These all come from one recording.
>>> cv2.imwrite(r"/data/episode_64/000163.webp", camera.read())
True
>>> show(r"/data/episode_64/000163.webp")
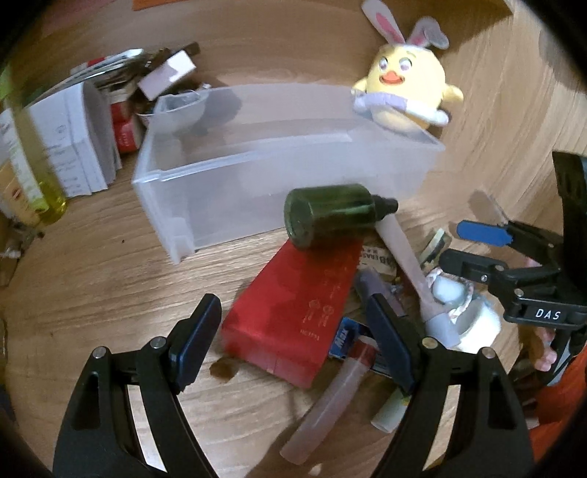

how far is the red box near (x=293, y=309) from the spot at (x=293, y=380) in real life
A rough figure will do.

Around 0.04 meters

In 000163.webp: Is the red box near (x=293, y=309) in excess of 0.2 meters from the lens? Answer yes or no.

No

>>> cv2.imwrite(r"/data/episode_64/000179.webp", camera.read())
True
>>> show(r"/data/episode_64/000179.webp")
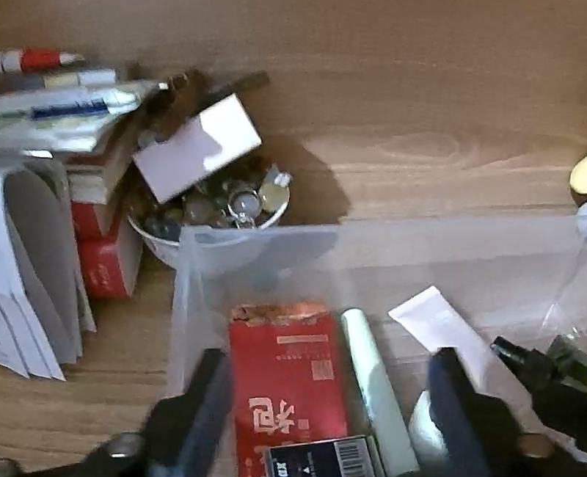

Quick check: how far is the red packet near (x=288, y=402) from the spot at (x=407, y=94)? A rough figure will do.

Around 0.24 meters

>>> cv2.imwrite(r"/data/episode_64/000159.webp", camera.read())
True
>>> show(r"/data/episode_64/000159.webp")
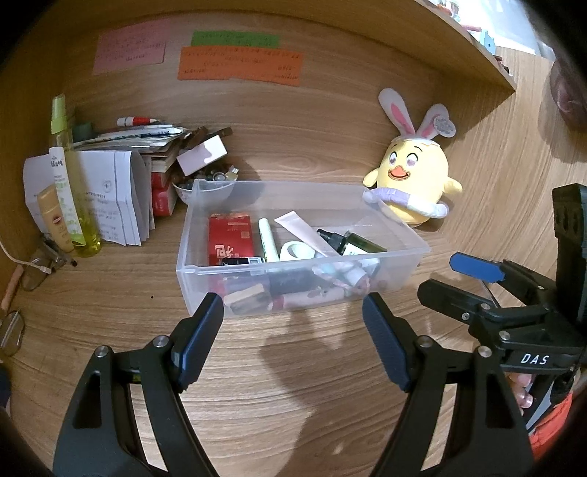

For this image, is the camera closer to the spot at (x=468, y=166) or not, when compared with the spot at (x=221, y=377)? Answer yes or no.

No

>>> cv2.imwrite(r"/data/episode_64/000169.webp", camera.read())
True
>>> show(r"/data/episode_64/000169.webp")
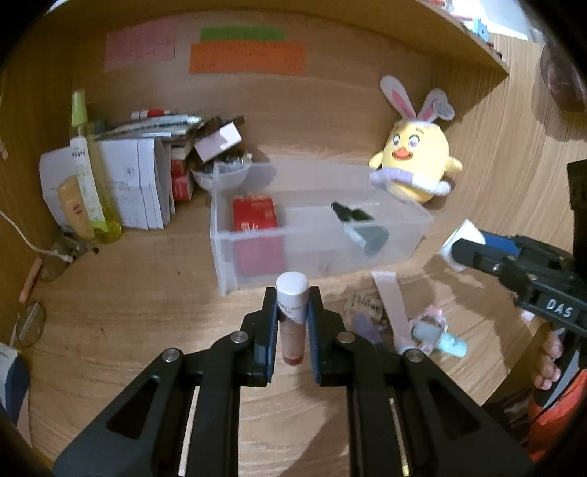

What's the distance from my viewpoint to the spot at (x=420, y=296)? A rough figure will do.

Around 0.24 meters

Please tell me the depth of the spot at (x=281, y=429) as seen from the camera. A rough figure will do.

Around 0.12 meters

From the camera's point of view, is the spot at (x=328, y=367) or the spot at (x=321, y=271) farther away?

The spot at (x=321, y=271)

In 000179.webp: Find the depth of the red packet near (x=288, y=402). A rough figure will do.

Around 0.21 meters

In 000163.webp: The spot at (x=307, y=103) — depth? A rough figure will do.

Around 0.25 meters

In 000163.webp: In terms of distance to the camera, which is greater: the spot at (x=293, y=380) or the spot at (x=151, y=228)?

The spot at (x=151, y=228)

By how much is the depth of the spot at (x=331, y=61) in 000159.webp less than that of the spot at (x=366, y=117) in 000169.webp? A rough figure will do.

0.11 meters

